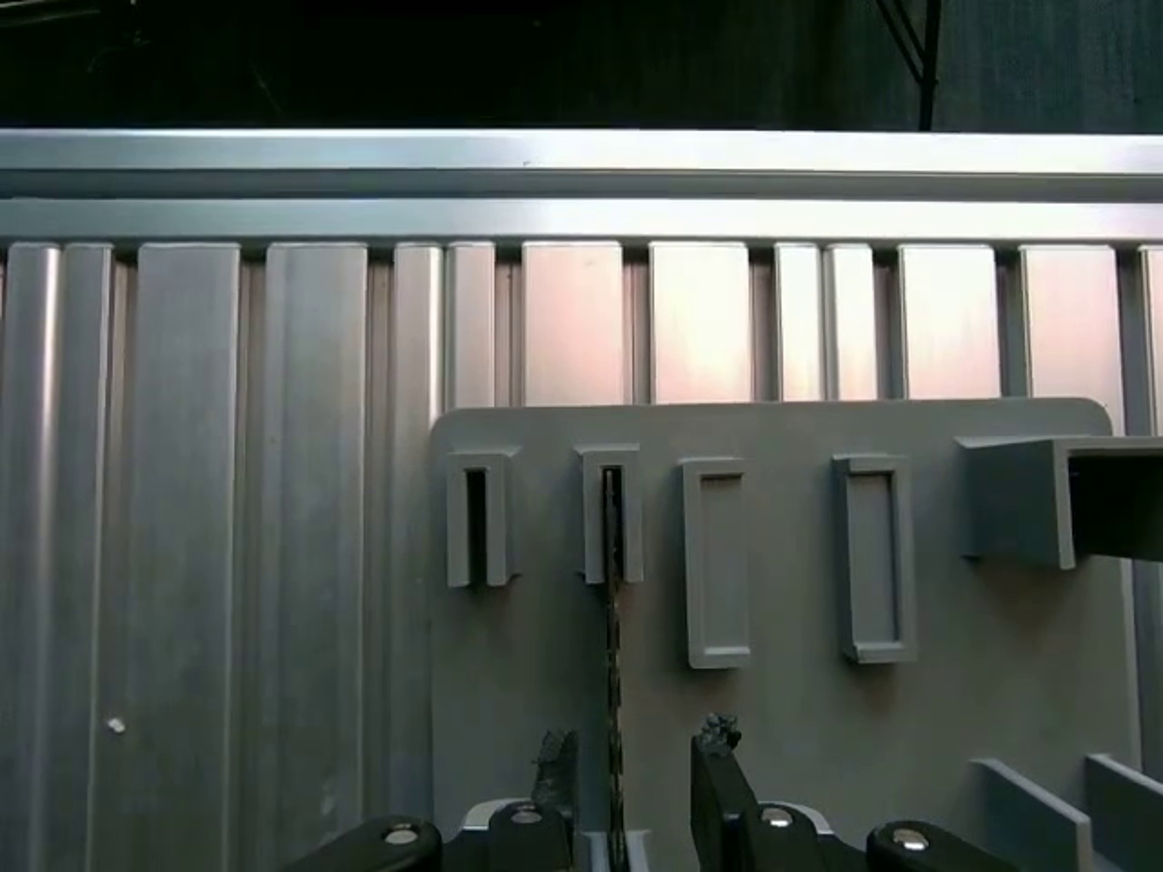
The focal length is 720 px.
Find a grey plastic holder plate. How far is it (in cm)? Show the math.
Location: (1011, 673)
Endpoints: (434, 642), (1128, 629)
Apparent size = sqrt((1128 - 434)^2 + (642 - 629)^2) = 694 px
True size ≈ 20.9 cm
Distance from the camera = focal length * true size / apparent size = 720 * 20.9 / 694 = 21.7 cm
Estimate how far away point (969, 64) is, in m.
1.090
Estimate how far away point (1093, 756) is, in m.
0.211
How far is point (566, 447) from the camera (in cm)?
21.3
